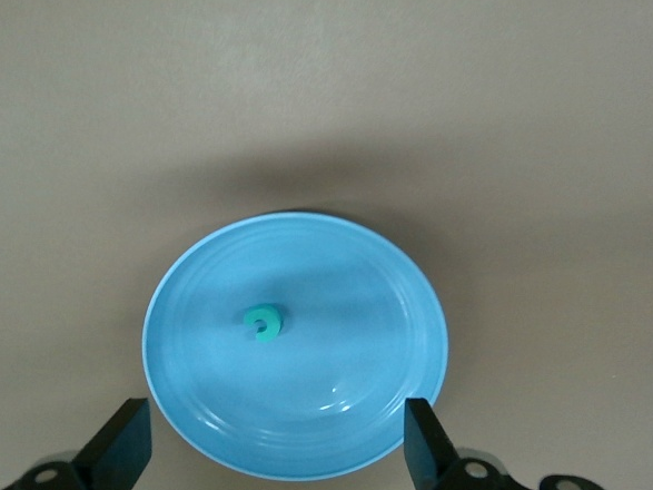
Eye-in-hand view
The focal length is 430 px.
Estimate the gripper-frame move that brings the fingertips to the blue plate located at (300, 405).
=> right by 0.6 centimetres; down by 6.6 centimetres; forward by 13.8 centimetres
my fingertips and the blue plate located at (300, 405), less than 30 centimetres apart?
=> yes
